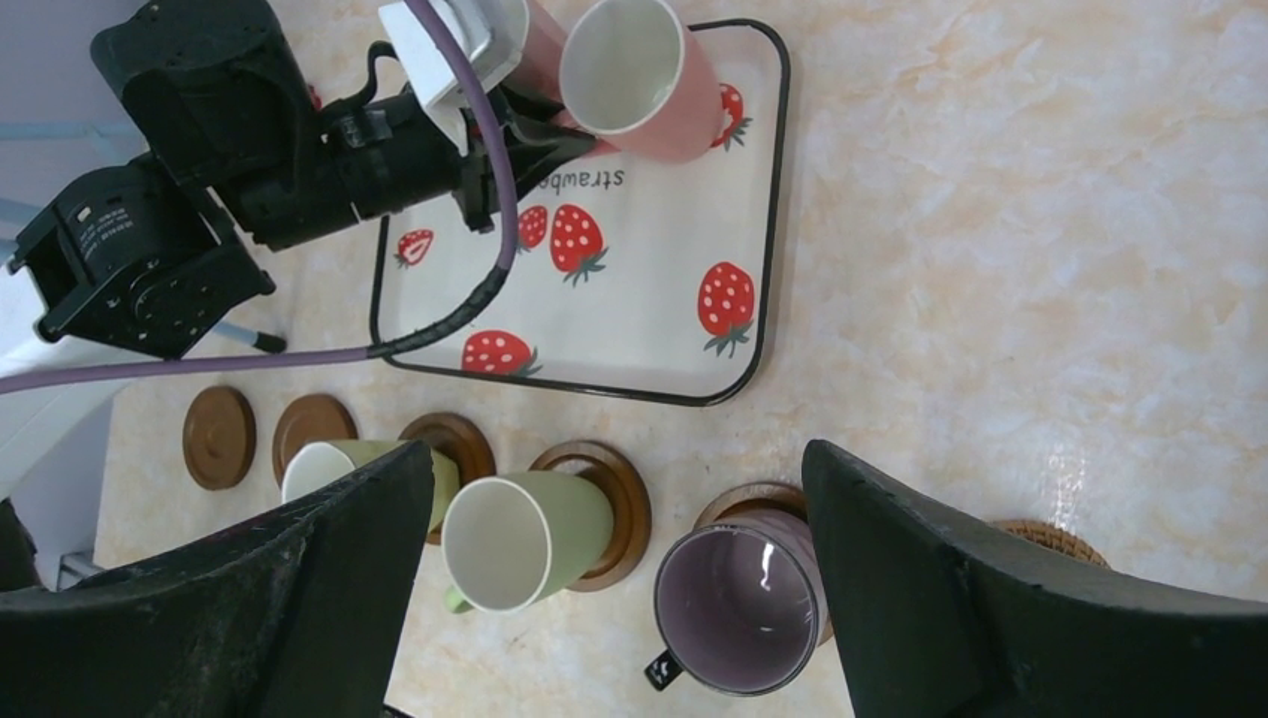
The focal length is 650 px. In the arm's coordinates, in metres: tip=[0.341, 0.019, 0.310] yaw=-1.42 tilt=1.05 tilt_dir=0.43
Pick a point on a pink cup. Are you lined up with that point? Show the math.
Pink cup: pixel (636, 71)
Going straight down, the gripper lands at: (821, 444)
Error right in the image ≈ -0.093 m
Error up in the image ≈ 0.232 m
Image right, in the arm's axes = (cos(yaw), sin(yaw)) = (cos(-1.42), sin(-1.42)) = (0.150, -0.989)
Image up, in the arm's axes = (-sin(yaw), cos(yaw)) = (0.989, 0.150)
Move = error right · image right + error up · image up = -0.093 · (0.150, -0.989) + 0.232 · (0.989, 0.150) = (0.215, 0.127) m
New position = tip + move = (0.341, 0.019) + (0.215, 0.127) = (0.556, 0.146) m
Length of the move = √(0.215² + 0.127²) = 0.250 m
Lined up (within 0.02 m)? 0.250 ≥ 0.02, so no
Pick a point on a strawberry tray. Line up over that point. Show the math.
Strawberry tray: pixel (627, 310)
Going straight down, the gripper lands at: (821, 444)
Error right in the image ≈ -0.137 m
Error up in the image ≈ 0.098 m
Image right, in the arm's axes = (cos(yaw), sin(yaw)) = (cos(-1.42), sin(-1.42)) = (0.150, -0.989)
Image up, in the arm's axes = (-sin(yaw), cos(yaw)) = (0.989, 0.150)
Move = error right · image right + error up · image up = -0.137 · (0.150, -0.989) + 0.098 · (0.989, 0.150) = (0.076, 0.150) m
New position = tip + move = (0.341, 0.019) + (0.076, 0.150) = (0.417, 0.169) m
Length of the move = √(0.076² + 0.150²) = 0.168 m
Lined up before the move (within 0.02 m)? 0.168 ≥ 0.02, so no
